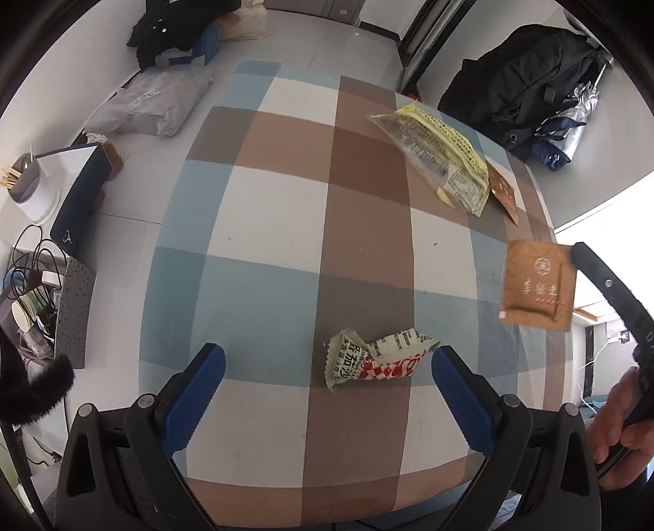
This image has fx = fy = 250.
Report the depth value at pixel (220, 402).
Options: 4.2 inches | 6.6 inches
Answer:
4.2 inches
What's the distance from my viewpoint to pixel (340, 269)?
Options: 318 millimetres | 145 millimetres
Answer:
145 millimetres
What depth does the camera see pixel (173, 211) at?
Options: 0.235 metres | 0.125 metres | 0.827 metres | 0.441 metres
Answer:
0.125 metres
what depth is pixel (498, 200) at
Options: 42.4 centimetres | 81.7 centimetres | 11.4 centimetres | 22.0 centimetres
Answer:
22.0 centimetres
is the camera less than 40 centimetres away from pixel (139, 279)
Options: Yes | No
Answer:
No
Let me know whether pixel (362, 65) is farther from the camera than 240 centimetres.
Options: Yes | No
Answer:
No
